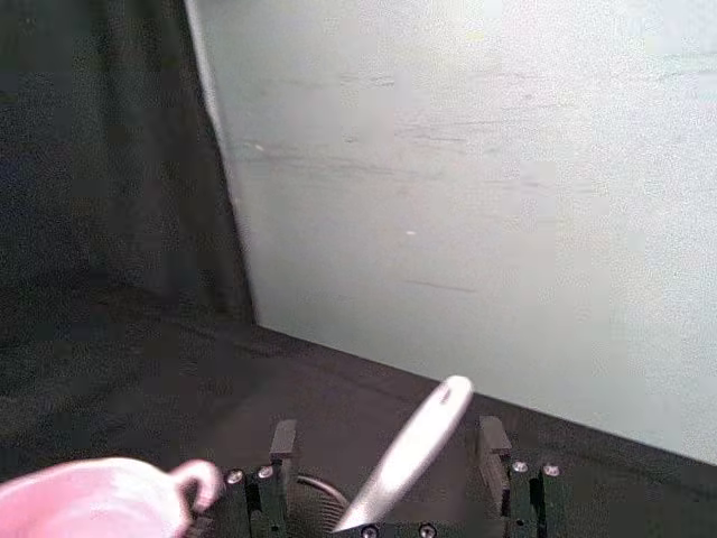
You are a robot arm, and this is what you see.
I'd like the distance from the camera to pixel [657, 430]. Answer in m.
0.653 m
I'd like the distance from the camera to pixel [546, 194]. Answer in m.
0.609 m
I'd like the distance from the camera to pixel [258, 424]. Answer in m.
0.412 m
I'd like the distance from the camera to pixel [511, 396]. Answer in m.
0.763 m
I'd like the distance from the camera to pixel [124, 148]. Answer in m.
0.823 m
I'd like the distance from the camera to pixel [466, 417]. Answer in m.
0.394 m
